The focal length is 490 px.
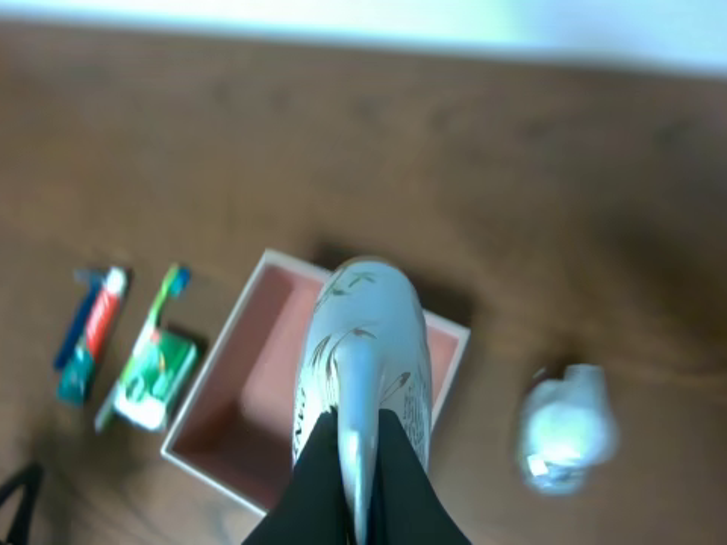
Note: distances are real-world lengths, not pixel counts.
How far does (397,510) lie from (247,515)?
456mm

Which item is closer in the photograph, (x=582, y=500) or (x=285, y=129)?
(x=582, y=500)

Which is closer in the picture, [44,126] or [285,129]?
[285,129]

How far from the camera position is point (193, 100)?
0.632 meters

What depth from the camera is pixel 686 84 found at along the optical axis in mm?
525

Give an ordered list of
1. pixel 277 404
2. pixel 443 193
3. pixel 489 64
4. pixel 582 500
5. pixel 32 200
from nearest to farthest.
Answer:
pixel 582 500
pixel 277 404
pixel 443 193
pixel 489 64
pixel 32 200

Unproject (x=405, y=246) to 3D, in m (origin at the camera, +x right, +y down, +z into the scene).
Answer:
(0.043, -0.028, 0.518)

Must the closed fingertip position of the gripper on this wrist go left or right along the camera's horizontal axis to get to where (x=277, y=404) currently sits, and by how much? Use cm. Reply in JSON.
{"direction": "left", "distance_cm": 8.4}

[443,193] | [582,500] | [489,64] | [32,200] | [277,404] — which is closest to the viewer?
[582,500]

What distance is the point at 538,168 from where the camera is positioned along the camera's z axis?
521 mm

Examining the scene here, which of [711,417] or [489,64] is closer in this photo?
[711,417]

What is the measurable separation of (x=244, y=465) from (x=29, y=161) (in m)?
0.504

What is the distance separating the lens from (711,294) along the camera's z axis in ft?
1.485

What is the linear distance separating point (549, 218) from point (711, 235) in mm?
148

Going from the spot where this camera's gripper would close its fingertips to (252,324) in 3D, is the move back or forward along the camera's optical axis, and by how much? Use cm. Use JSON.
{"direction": "forward", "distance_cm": 37.2}

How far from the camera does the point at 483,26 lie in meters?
0.556

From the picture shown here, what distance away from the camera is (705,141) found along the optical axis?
0.501 meters

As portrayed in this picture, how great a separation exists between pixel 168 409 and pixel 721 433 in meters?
0.499

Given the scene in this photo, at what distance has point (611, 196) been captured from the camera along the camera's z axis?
0.498 m

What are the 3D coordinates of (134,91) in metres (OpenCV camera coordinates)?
(-0.310, -0.244, 0.654)

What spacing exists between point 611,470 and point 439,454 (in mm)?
145

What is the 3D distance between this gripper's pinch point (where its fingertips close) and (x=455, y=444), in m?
0.383

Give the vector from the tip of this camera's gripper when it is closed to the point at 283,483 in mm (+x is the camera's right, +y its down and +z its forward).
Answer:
(-74, 165, 367)

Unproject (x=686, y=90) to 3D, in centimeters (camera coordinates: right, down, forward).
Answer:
(34.4, -19.5, 52.2)

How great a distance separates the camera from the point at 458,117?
558 millimetres

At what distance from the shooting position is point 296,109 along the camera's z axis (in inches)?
23.57

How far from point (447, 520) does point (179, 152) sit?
2.048 feet
